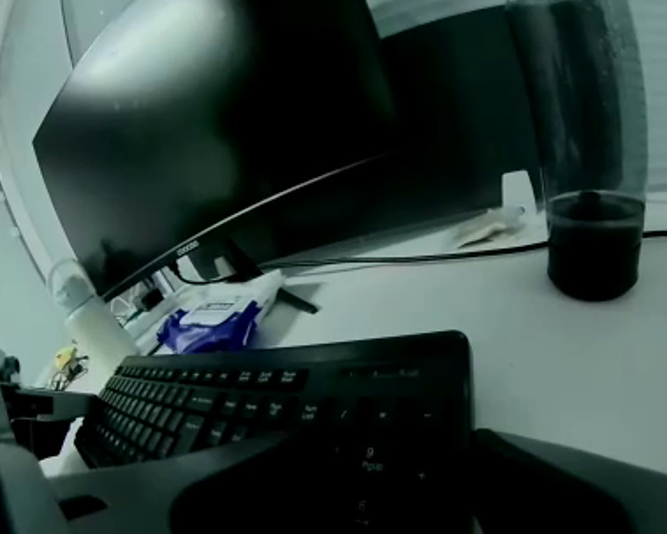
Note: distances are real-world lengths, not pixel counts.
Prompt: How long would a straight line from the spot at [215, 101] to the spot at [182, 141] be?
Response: 65 millimetres

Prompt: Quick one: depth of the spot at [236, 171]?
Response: 302 millimetres

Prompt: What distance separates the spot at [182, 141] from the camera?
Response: 304 millimetres

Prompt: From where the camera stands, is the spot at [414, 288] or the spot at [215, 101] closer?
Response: the spot at [414, 288]

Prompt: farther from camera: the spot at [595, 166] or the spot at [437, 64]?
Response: the spot at [437, 64]

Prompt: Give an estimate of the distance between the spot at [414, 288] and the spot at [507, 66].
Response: 274 millimetres

